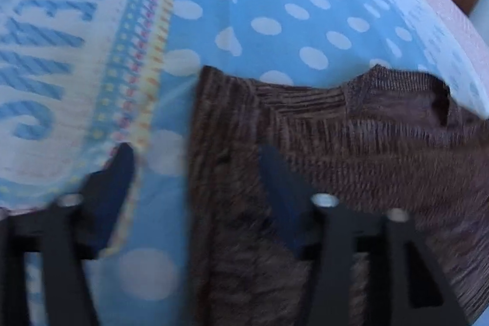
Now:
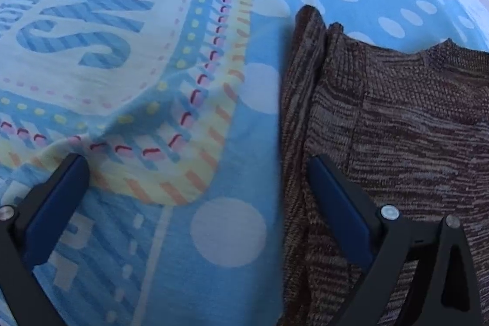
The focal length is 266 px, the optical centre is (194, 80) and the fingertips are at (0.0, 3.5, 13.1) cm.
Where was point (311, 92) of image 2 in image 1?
[216, 150]
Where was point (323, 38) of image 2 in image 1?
[228, 93]
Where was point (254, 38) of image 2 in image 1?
[161, 103]
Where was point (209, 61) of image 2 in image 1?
[120, 130]
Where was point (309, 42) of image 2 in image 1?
[208, 103]
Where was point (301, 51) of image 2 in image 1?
[202, 114]
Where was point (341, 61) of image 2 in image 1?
[250, 113]
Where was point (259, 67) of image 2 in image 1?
[164, 134]
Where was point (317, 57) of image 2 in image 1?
[220, 115]
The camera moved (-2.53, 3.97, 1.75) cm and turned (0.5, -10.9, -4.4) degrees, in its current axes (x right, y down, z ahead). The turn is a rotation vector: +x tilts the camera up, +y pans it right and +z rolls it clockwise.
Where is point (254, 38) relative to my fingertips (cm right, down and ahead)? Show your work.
Match in image 1: (161, 103)
Lens distortion: small
With the camera's turn undone = (161, 103) rotated by (-0.5, 10.9, 4.4) degrees = (210, 105)
Disparity in y = 105 - 38 = 67 px
Pixels from centre = 105 - 80 = 25 px
Depth = (focal length * move down - pixels from centre * move ahead) / disparity = (266 * 3.97 - 25 * 1.75) / 67 = (1056.02 - 43.75) / 67 = 1012.27 / 67 = 15.1 cm
Right of the camera = (x - centre x) * depth / focal length = (254 - 194) * 15.1 / 266 = 3.4 cm
Down from the camera = (y - centre y) * depth / focal length = (38 - 80) * 15.1 / 266 = -2.4 cm
From the fingertips = (right, down, depth) - fingertips = (3.4, -2.4, 15.1) - (0.0, 3.5, 13.1) = (3.4, -5.9, 2.0) cm
Would the fingertips close on that exact spot? no
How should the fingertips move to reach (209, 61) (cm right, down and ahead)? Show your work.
Match in image 1: (120, 130)
Lens distortion: small
With the camera's turn undone = (120, 130) rotated by (-0.5, 10.9, 4.4) degrees = (169, 127)
Disparity in y = 127 - 61 = 66 px
Pixels from centre = 127 - 80 = 47 px
Depth = (focal length * move down - pixels from centre * move ahead) / disparity = (266 * 3.97 - 47 * 1.75) / 66 = (1056.02 - 82.25) / 66 = 973.77 / 66 = 14.8 cm
Right of the camera = (x - centre x) * depth / focal length = (209 - 194) * 14.8 / 266 = 0.8 cm
Down from the camera = (y - centre y) * depth / focal length = (61 - 80) * 14.8 / 266 = -1.1 cm
From the fingertips = (right, down, depth) - fingertips = (0.8, -1.1, 14.8) - (0.0, 3.5, 13.1) = (0.8, -4.6, 1.7) cm
Would the fingertips close on that exact spot? no
